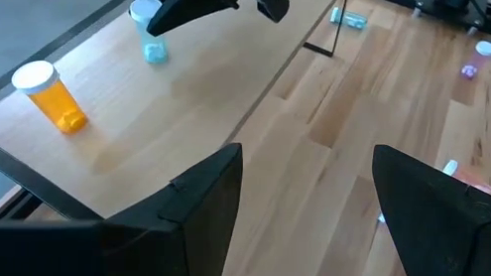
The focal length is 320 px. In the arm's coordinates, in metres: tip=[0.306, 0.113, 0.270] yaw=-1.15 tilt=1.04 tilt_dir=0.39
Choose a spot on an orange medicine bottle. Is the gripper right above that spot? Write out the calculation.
Orange medicine bottle: pixel (37, 81)
Spot straight below the gripper: below the image
Gap right in the image ≈ -0.184 m
Gap up in the image ≈ 0.102 m
Image right, in the arm's axes = (cos(yaw), sin(yaw)) = (cos(-1.15), sin(-1.15)) = (0.408, -0.913)
Image up, in the arm's axes = (-sin(yaw), cos(yaw)) = (0.913, 0.408)
Move = gap right × image right + gap up × image up = -0.184 × (0.408, -0.913) + 0.102 × (0.913, 0.408) = (0.018, 0.210) m
New position = tip + move = (0.306, 0.113) + (0.018, 0.210) = (0.324, 0.323) m
Length of the move = √(0.018² + 0.210²) = 0.211 m
Lined up (within 0.02 m)? 0.211 ≥ 0.02, so no
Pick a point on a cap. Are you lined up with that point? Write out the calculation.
Cap: pixel (147, 5)
Spot straight below the gripper: below the image
Gap right in the image ≈ -0.127 m
Gap up in the image ≈ 0.188 m
Image right, in the arm's axes = (cos(yaw), sin(yaw)) = (cos(-1.15), sin(-1.15)) = (0.408, -0.913)
Image up, in the arm's axes = (-sin(yaw), cos(yaw)) = (0.913, 0.408)
Move = gap right × image right + gap up × image up = -0.127 × (0.408, -0.913) + 0.188 × (0.913, 0.408) = (0.120, 0.193) m
New position = tip + move = (0.306, 0.113) + (0.120, 0.193) = (0.426, 0.306) m
Length of the move = √(0.120² + 0.193²) = 0.227 m
Lined up (within 0.02 m)? 0.227 ≥ 0.02, so no
